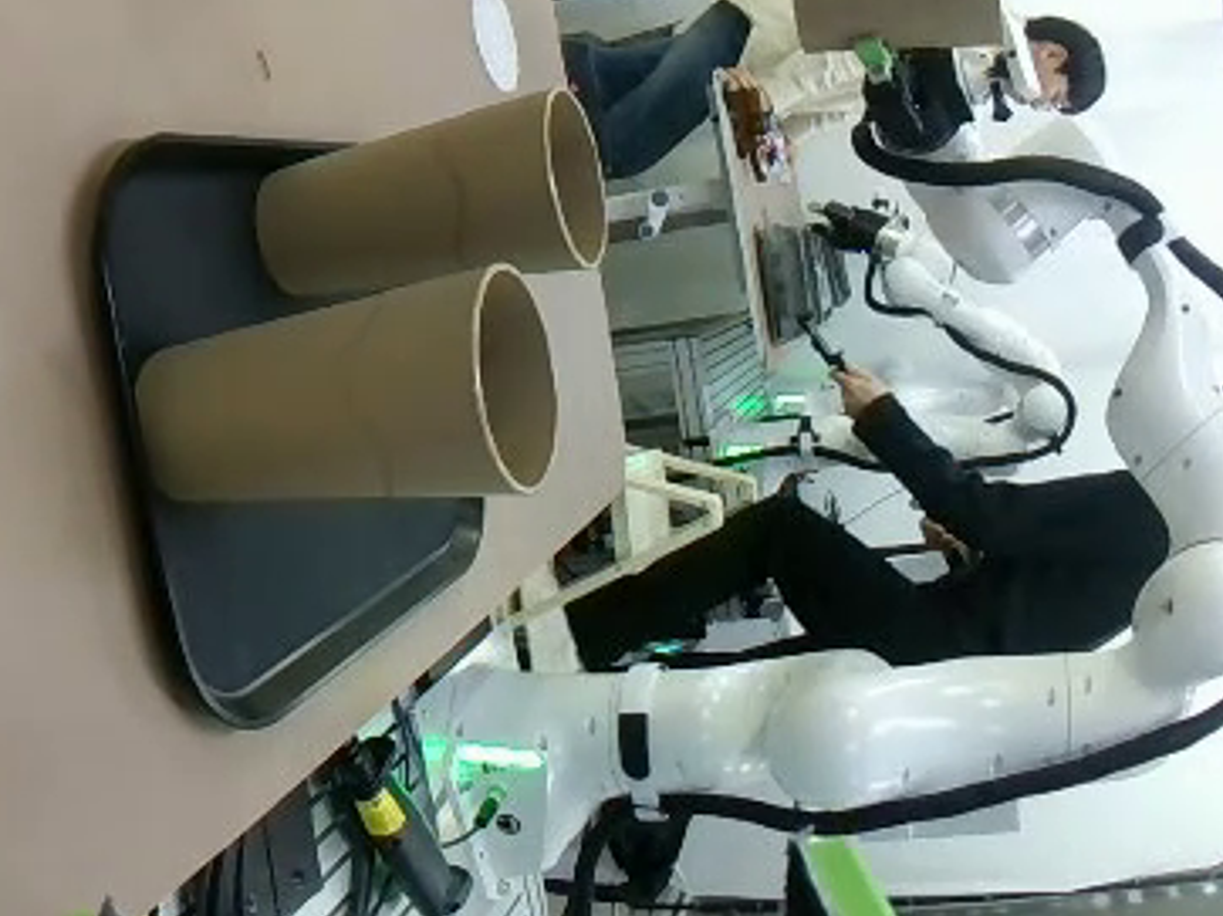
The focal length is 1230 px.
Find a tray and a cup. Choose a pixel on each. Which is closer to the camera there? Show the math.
Tray: at (285, 586), depth ≈ 58.0 cm
Cup: at (481, 187), depth ≈ 51.9 cm
Comparison: 51.9 < 58.0
Closer: cup
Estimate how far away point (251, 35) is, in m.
0.60
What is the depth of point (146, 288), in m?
0.49
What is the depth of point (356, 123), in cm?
70.3
